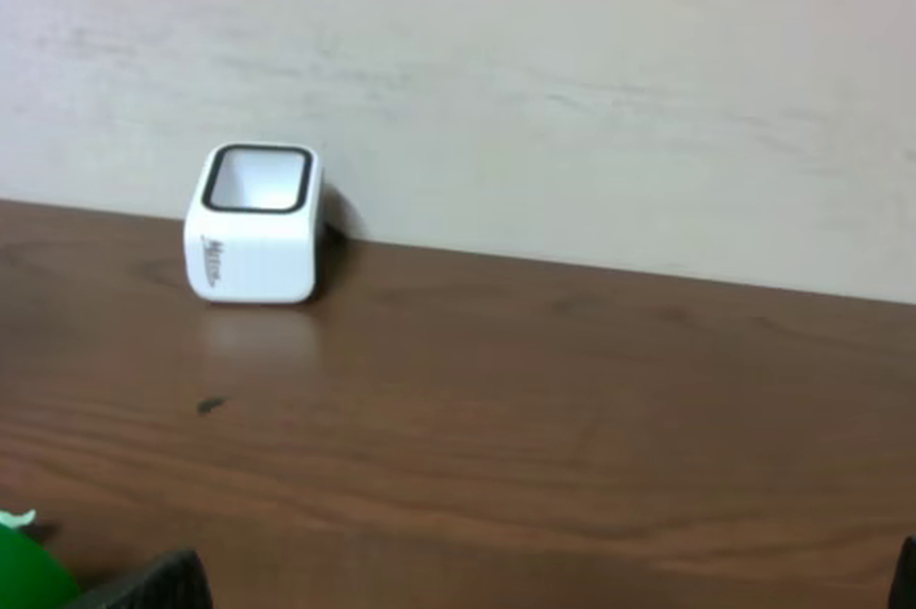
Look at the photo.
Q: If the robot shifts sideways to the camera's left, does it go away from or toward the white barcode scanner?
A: toward
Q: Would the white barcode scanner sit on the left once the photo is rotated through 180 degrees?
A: no
